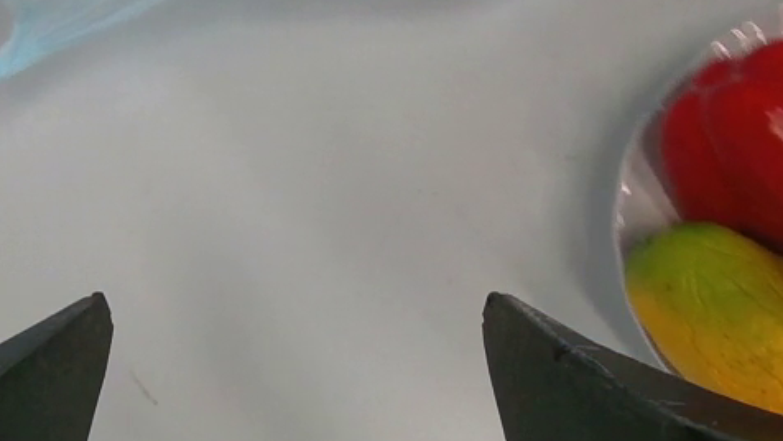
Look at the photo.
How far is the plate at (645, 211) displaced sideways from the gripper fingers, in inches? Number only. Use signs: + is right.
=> +6.1
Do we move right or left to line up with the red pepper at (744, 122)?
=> right
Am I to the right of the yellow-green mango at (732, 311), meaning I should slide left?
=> no
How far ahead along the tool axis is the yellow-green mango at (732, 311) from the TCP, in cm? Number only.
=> 4.1
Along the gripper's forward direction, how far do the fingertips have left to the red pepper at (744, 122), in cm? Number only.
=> 9.3
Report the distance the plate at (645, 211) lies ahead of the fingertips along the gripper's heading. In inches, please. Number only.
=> 4.1
